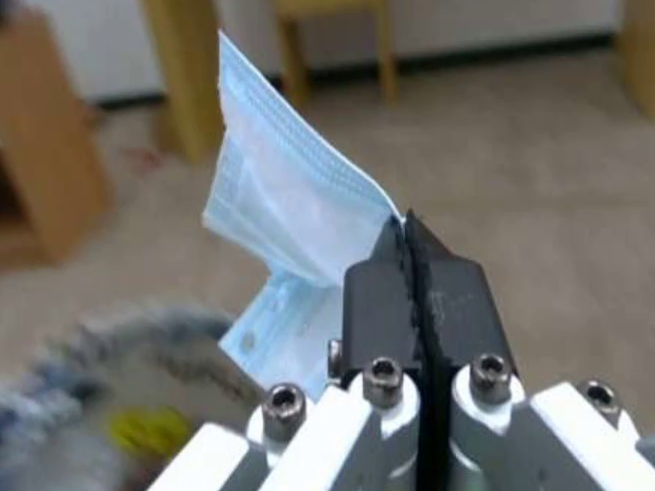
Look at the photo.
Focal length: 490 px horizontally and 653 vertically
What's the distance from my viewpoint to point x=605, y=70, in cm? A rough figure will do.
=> 148 centimeters.
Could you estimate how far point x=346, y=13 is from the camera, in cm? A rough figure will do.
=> 176 centimeters.
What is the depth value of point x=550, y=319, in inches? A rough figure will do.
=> 33 inches.
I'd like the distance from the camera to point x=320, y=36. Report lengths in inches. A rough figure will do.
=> 71 inches.
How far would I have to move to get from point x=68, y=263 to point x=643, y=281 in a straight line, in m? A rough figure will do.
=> 1.34 meters.
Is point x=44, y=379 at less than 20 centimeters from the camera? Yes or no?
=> No.
